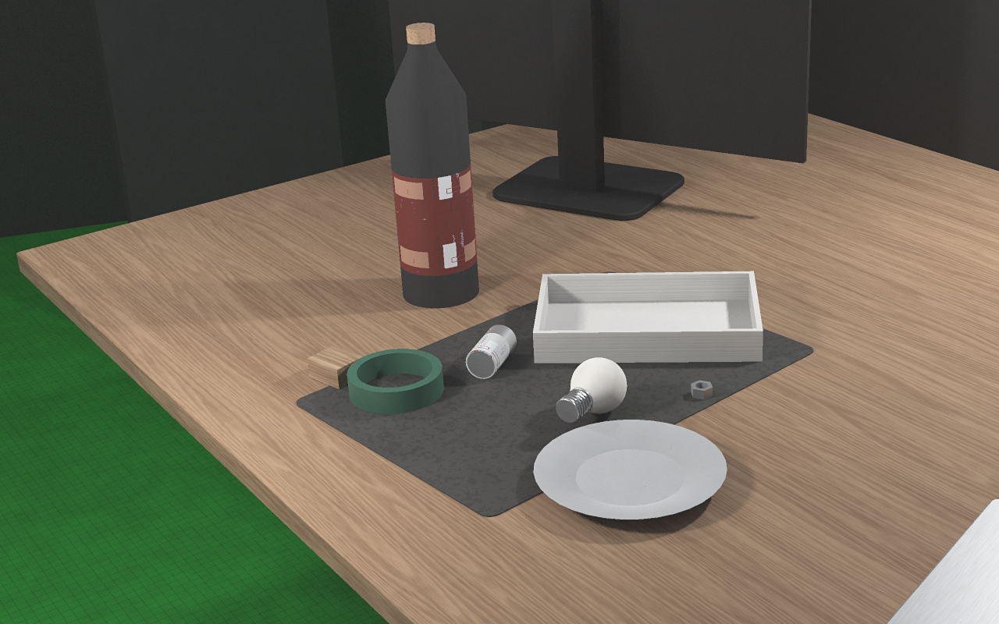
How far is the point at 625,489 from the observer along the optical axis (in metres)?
1.300

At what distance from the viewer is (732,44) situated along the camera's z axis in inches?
70.85

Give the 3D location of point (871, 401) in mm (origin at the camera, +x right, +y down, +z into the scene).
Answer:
(356, 86, 1429)

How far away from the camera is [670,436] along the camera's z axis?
4.475ft

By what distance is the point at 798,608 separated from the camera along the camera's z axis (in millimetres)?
1142

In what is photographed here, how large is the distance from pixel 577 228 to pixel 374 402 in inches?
20.16

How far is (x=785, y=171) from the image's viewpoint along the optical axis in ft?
6.619

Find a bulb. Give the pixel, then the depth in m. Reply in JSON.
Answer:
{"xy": [593, 390], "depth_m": 1.398}

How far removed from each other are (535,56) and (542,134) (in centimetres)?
27.8

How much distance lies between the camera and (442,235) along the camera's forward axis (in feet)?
5.386

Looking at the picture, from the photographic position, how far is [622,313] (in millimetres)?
1630

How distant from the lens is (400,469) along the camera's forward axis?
1.363 m

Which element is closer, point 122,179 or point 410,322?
point 410,322

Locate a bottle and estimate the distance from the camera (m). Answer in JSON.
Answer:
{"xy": [431, 177], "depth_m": 1.612}

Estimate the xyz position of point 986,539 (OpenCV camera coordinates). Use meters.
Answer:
(0.388, 0.182, 1.190)

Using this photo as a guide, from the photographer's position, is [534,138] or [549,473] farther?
[534,138]

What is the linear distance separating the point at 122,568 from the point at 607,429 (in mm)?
1367

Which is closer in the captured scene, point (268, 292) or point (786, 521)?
point (786, 521)

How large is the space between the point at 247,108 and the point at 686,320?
5.790ft
